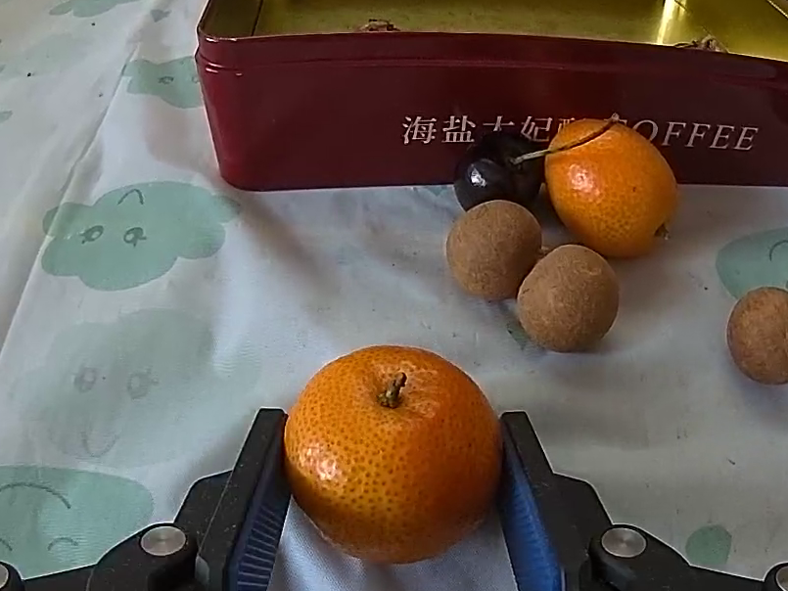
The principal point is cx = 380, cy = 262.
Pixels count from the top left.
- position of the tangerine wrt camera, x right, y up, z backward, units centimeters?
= (0.1, -3.2, -9.3)
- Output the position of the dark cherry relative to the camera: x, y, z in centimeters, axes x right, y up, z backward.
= (2.7, 2.4, -15.8)
